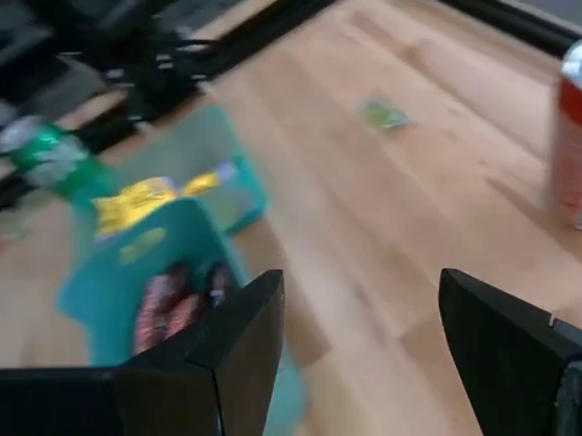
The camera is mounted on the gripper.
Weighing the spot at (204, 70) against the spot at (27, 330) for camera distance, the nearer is the spot at (27, 330).
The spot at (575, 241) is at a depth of 25.9 cm.
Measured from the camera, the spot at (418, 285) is 29.2 cm away.
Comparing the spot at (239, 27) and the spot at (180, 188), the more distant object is the spot at (239, 27).
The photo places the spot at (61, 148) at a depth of 44.4 cm.
